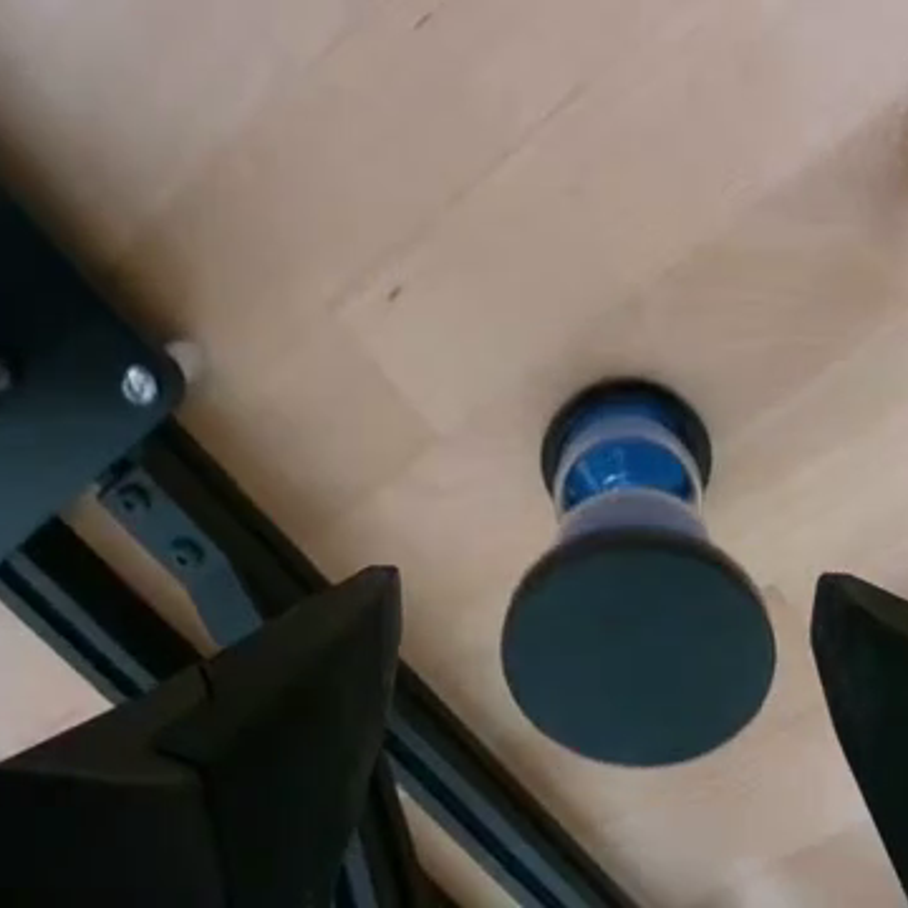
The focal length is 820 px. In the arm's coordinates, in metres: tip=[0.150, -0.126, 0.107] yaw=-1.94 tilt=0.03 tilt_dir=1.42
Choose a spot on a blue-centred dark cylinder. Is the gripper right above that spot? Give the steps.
Blue-centred dark cylinder: at (634, 606)
Going straight down, the gripper lands at: (596, 543)
Error right in the picture: about 0.006 m
Error up in the picture: about -0.010 m
Picture right, in the arm's axes = (cos(yaw), sin(yaw)) = (cos(-1.94), sin(-1.94)) = (-0.361, -0.933)
Picture up, in the arm's axes = (-sin(yaw), cos(yaw)) = (0.933, -0.361)
Move = error right * picture right + error up * picture up = 0.006 * (-0.361, -0.933) + (-0.010) * (0.933, -0.361) = (-0.011, -0.002) m
Goal = tip + move = (0.150, -0.126) + (-0.011, -0.002) = (0.139, -0.128) m
Length of the move = sqrt((-0.011)^2 + (-0.002)^2) = 0.011 m
Lined up (within 0.02 m)? 0.011 < 0.02, so yes
